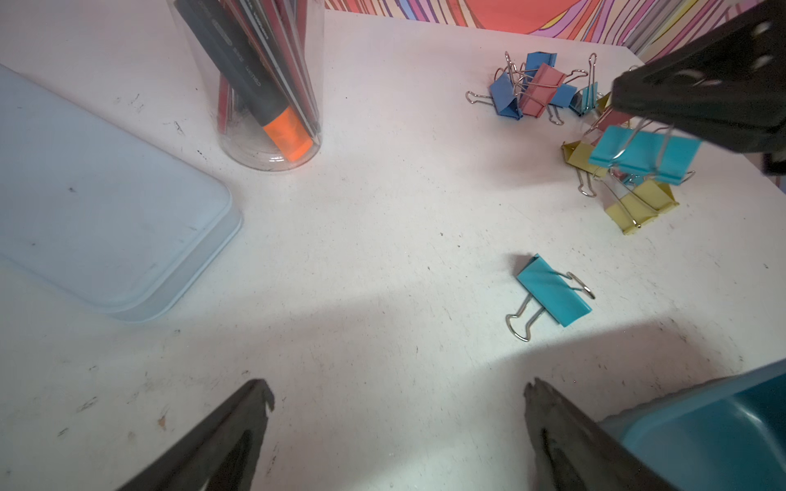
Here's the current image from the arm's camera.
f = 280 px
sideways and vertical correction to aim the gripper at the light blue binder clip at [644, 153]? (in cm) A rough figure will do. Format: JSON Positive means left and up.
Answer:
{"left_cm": -17, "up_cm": 5}
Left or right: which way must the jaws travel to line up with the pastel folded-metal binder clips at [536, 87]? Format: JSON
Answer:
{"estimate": "right"}
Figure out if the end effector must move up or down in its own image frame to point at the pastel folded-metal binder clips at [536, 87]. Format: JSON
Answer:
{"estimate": "up"}
